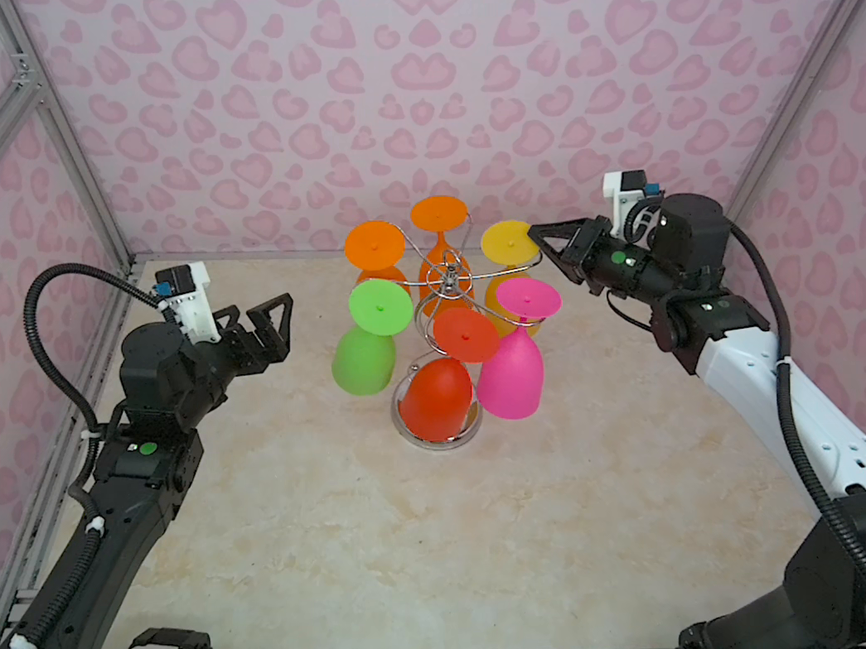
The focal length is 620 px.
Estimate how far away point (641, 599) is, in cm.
82.9
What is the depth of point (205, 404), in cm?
64.8
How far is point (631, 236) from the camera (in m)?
0.695
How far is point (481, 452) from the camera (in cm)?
96.4
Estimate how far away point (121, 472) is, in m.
0.555
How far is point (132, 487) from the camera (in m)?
0.540
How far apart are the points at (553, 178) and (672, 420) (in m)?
0.468
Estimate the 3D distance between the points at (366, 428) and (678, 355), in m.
0.506
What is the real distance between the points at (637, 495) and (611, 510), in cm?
5.0
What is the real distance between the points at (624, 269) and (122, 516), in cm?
55.5
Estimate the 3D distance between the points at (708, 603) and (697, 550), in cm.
6.8
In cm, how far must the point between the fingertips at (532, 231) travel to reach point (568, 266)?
9.7
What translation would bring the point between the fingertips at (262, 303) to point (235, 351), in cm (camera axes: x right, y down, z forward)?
-1.2, 5.4, -8.7
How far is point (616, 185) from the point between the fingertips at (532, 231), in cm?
11.2
